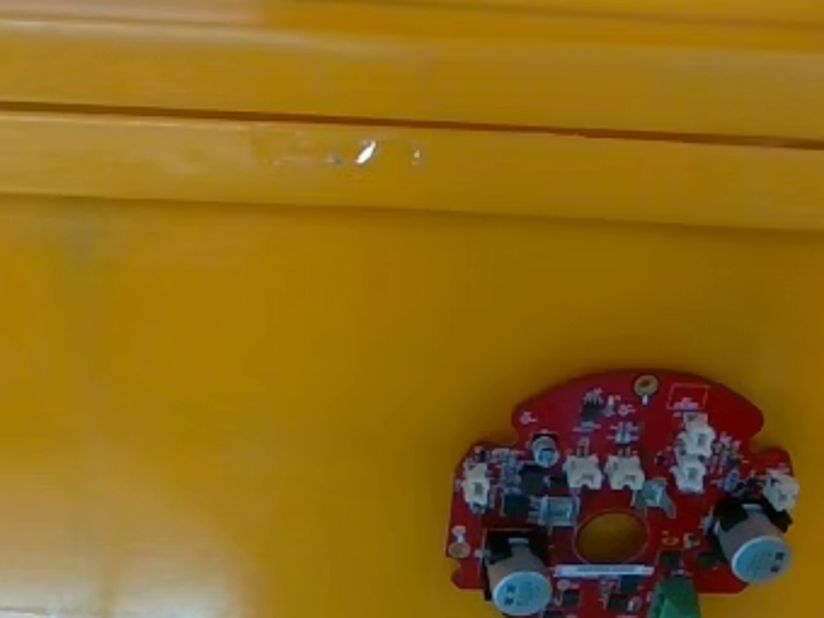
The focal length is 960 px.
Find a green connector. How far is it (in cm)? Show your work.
Location: (674, 611)
Edge pixels: (650, 614), (699, 614)
Size in the image = 699 - 650 = 49 px
True size ≈ 1.3 cm
Depth = focal length × true size / size in the image = 960 × 1.3 / 49 = 25.5 cm
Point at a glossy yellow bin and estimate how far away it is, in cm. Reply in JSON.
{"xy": [153, 134], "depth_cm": 17.2}
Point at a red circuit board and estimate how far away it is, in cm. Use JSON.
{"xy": [631, 425], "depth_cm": 24.7}
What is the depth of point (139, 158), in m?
0.17
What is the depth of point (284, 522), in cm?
27.2
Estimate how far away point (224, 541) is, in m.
0.27
